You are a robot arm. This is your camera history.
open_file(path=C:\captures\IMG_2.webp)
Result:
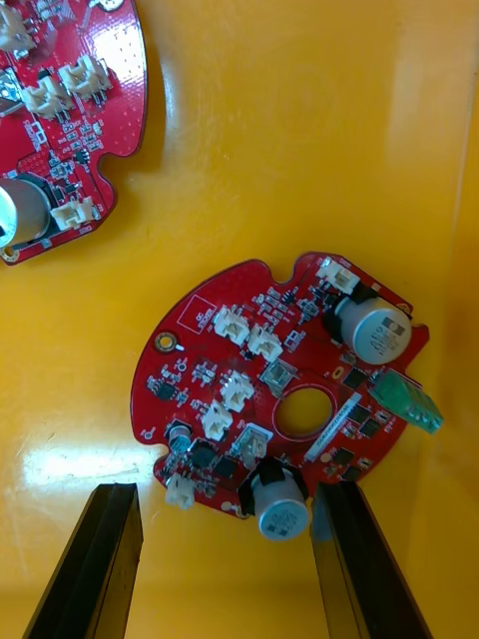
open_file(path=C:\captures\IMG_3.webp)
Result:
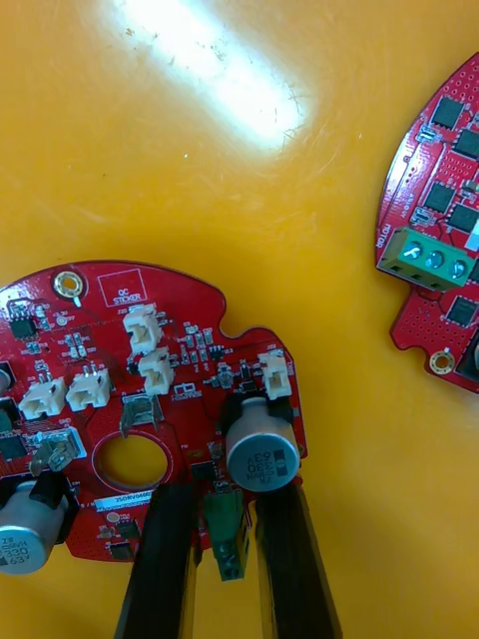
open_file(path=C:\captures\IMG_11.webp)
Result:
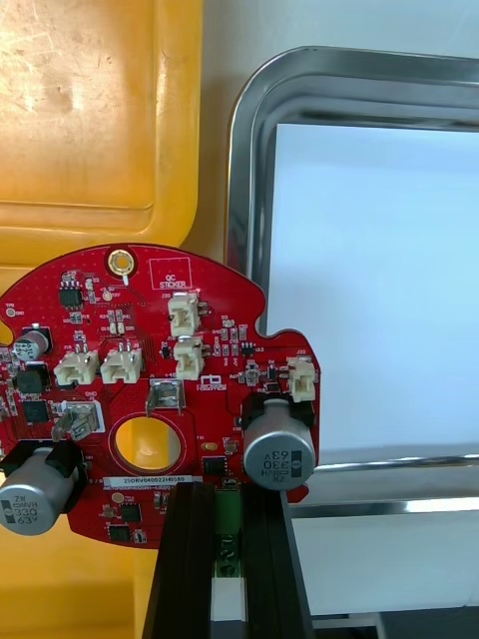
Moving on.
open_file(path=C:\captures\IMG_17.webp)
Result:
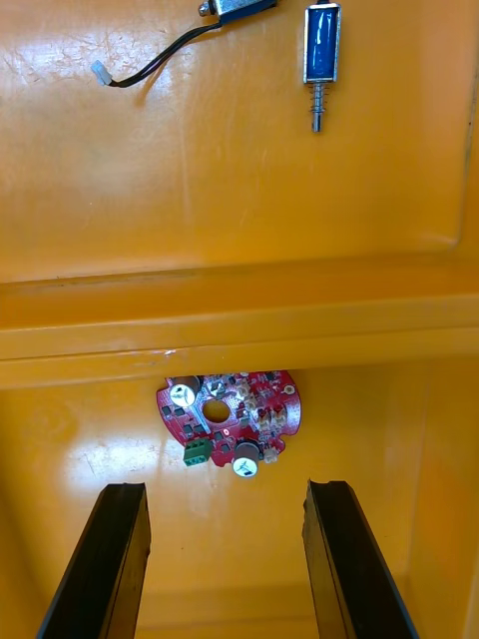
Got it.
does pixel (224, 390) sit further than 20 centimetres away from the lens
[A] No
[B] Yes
B
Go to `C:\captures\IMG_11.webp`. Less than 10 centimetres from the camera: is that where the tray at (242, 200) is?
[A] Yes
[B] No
B
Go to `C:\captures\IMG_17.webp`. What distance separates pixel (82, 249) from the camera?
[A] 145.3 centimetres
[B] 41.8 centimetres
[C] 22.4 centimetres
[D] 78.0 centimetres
C
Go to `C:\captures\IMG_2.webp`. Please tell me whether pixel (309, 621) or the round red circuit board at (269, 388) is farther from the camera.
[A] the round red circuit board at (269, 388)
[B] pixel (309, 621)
B
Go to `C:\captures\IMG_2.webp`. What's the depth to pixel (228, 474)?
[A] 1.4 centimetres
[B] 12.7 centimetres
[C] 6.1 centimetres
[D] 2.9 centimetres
B
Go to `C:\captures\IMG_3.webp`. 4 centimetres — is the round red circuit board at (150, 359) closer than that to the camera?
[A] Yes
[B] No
B
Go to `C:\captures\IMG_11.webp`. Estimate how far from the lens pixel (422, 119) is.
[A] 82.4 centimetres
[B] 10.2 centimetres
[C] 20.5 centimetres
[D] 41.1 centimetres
C
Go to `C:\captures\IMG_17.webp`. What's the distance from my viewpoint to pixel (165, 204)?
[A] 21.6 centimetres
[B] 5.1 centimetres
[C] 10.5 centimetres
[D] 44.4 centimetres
A
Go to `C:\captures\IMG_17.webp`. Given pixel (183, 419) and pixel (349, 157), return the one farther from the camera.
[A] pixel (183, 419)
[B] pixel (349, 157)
A
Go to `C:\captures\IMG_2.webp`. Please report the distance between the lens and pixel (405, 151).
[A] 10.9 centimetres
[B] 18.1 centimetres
A
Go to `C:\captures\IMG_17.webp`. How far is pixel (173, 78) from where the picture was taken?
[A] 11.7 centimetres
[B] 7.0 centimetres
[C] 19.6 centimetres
C
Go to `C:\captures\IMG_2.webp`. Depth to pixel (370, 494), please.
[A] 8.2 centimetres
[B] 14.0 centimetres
B
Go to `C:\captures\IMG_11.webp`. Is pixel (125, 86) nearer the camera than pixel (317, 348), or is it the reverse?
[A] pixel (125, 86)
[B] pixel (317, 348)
A
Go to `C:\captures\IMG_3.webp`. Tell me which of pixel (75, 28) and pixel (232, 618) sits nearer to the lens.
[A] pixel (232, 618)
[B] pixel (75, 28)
B
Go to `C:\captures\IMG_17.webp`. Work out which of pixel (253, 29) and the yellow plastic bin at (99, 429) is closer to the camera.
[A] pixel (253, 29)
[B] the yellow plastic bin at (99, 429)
A
